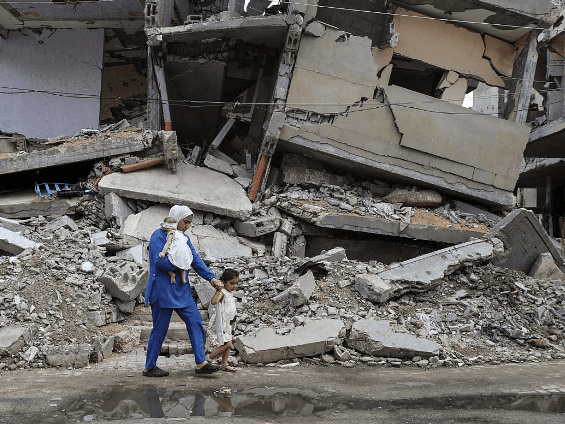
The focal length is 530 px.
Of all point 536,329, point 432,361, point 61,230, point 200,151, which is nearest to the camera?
point 432,361

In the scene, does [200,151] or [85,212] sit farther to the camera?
[200,151]

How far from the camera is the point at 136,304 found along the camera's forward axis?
21.6 feet

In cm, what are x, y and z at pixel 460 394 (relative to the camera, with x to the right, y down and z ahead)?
(140, 144, 429)

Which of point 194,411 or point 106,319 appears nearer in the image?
point 194,411

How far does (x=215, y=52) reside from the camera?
12.1 metres

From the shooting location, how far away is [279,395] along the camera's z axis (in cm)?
402

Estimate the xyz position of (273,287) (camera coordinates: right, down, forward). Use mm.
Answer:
(-118, 951, 6758)

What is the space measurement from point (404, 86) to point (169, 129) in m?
6.57

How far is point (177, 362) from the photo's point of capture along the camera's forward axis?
16.4 feet

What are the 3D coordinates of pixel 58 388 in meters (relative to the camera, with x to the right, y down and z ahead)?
(-1.71, 1.35, 4.00)

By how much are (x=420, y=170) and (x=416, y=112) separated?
1.28 m

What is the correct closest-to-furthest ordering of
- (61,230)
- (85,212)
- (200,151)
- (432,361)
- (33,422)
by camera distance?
1. (33,422)
2. (432,361)
3. (61,230)
4. (85,212)
5. (200,151)

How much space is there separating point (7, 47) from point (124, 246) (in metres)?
10.1

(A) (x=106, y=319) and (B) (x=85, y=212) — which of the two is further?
(B) (x=85, y=212)

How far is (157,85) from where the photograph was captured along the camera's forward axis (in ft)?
39.2

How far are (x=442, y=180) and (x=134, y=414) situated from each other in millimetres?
10129

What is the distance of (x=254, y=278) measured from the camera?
717 cm

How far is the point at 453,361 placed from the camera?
548 cm

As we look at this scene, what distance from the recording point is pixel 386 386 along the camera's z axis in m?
4.47

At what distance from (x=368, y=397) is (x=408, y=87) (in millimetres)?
11779

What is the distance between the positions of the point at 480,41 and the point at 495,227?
23.0 feet

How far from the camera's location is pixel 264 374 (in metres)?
4.70
